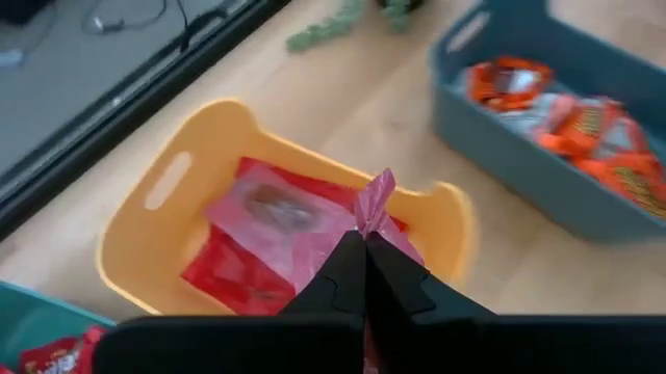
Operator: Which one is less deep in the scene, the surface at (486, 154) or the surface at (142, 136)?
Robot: surface at (486, 154)
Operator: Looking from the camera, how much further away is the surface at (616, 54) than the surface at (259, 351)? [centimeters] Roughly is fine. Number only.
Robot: 23
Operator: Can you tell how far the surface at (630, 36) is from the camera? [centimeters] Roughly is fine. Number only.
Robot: 32
